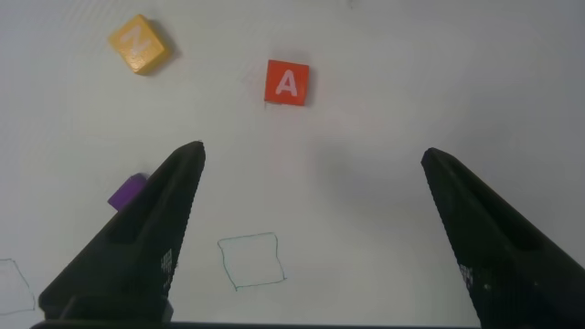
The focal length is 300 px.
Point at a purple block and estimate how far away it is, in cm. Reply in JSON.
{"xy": [129, 185], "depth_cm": 22.8}
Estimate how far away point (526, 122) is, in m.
0.241
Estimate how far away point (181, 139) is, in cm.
23.7
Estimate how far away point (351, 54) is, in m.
0.228
